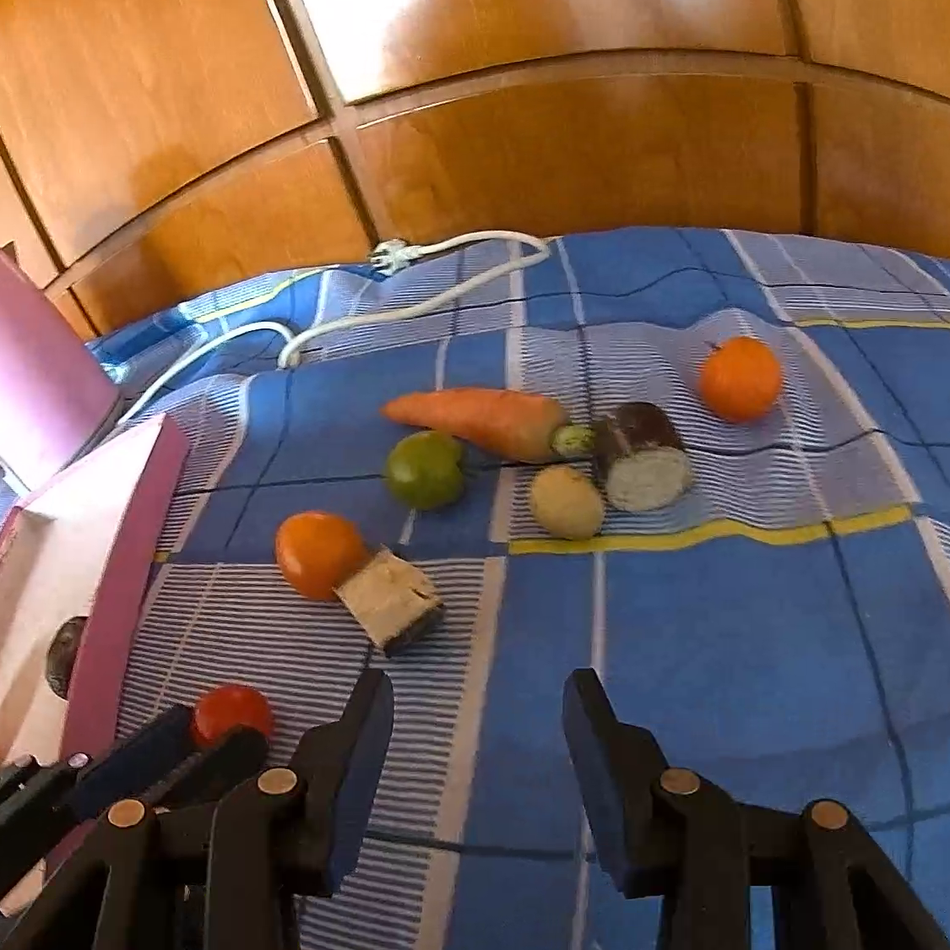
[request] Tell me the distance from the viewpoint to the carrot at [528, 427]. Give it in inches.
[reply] 8.2 in.
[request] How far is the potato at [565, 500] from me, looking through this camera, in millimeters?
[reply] 185 mm.
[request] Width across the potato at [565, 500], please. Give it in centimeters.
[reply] 2.7 cm.
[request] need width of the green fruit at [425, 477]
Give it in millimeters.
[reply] 32 mm.
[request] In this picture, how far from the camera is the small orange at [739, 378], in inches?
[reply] 7.5 in.
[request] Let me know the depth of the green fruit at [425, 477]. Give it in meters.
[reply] 0.206 m.
